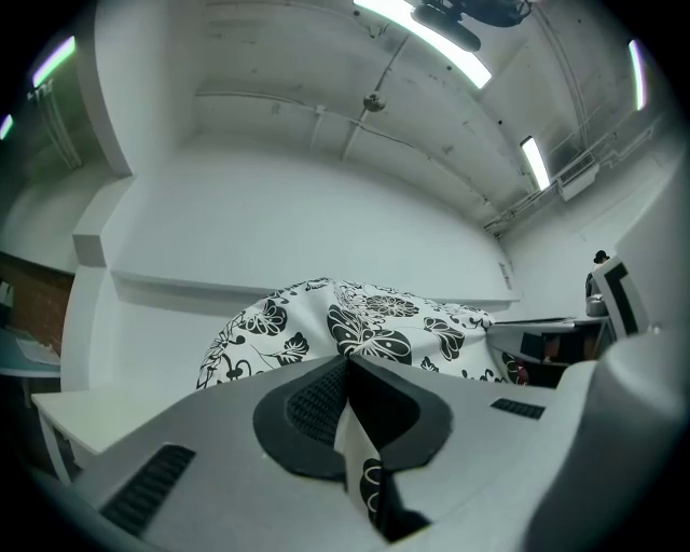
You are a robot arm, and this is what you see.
### Depth estimate for the point at x=322, y=394, please.
(1) 2 in
(2) 4 in
1

### Camera-to-point at x=403, y=397 range?
2 in

### Please tell me the depth of the point at x=394, y=382 as seen from the camera.
(1) 2 in
(2) 1 in
1

### Find the depth of the point at x=342, y=378.
3 in

### Calculate the distance from the point at x=394, y=382 to the point at x=342, y=378.
(1) 1 in
(2) 2 in
(3) 3 in
1

### Check: the point at x=435, y=402 nearer than 0.7 in to camera?
(1) Yes
(2) No
2

